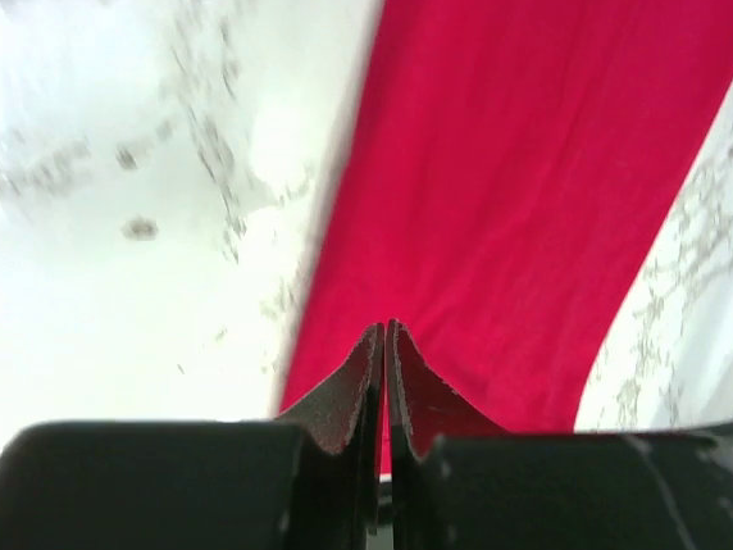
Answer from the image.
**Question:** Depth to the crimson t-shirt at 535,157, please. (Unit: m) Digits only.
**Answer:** 0.235

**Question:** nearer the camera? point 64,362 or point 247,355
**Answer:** point 64,362

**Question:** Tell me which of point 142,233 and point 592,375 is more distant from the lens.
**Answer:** point 592,375

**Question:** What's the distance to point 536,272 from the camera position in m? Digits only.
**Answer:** 0.271

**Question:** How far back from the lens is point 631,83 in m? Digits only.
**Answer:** 0.236

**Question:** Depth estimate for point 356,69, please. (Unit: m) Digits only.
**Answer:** 0.190

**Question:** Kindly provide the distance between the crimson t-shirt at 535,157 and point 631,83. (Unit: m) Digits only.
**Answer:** 0.060

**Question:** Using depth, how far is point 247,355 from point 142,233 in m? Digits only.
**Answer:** 0.069

